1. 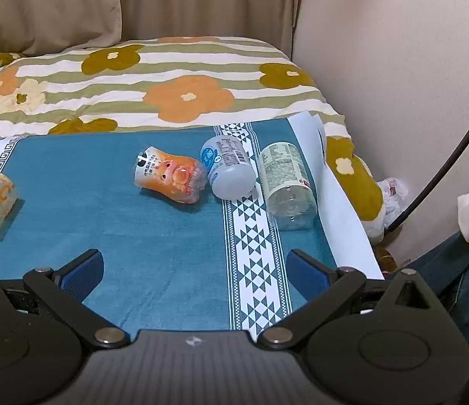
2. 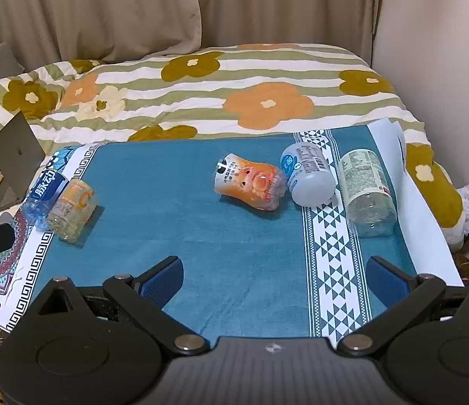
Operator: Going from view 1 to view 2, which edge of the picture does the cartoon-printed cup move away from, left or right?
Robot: left
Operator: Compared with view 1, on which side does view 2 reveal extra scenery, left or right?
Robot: left
